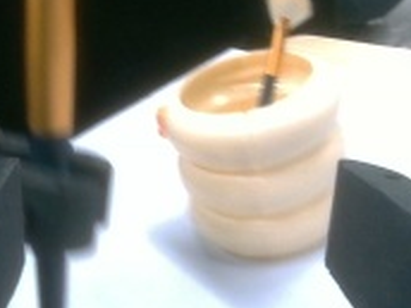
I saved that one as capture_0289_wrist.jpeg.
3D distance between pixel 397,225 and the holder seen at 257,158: 7.3 in
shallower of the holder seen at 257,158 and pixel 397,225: pixel 397,225
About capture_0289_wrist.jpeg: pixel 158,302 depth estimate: 12.2 in
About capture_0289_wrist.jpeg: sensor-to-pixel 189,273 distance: 12.8 in
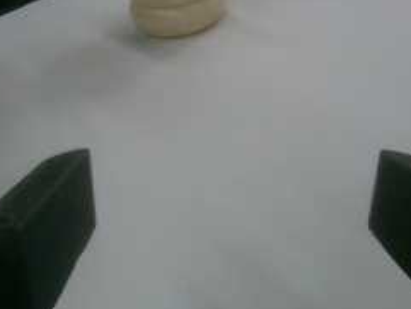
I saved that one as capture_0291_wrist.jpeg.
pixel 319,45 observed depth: 13.0 in
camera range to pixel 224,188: 9.2 in
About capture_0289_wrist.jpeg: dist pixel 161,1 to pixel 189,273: 23.0 in
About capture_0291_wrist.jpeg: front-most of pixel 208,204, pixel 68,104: pixel 208,204
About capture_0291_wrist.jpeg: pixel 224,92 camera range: 11.9 in
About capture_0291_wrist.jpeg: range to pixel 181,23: 14.1 in
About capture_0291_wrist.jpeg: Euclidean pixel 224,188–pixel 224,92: 3.9 in
